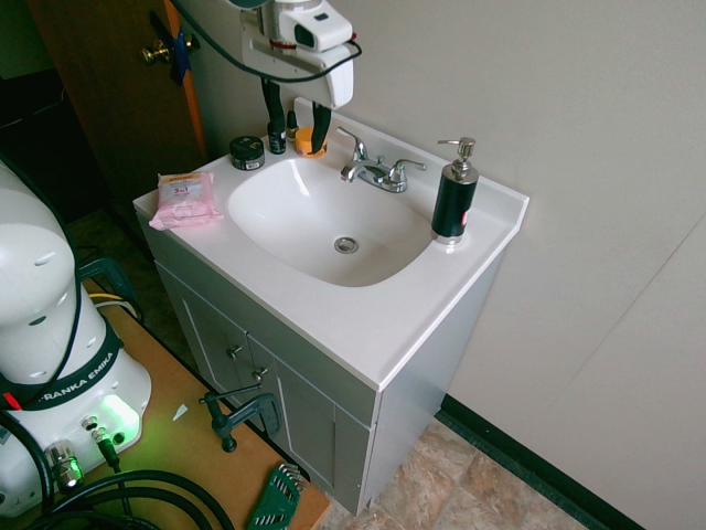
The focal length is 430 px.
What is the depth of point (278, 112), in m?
0.706
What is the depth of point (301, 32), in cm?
53.9
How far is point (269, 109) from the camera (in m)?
0.700
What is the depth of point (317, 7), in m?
0.549
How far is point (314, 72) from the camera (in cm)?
58.2
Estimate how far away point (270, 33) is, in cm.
56.0
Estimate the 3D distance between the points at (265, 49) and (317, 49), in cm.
12.3
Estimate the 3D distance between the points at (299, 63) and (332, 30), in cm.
7.7
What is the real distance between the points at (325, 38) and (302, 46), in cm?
4.1
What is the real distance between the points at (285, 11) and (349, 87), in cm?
12.0
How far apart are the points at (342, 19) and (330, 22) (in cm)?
2.3
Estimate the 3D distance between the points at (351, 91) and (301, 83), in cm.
7.2
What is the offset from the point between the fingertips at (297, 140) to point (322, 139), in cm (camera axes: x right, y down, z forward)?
4.4, 0.7, -3.1
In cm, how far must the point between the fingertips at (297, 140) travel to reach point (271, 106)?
6.5
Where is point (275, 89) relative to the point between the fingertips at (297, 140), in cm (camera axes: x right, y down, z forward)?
-2.9, -6.8, -3.9
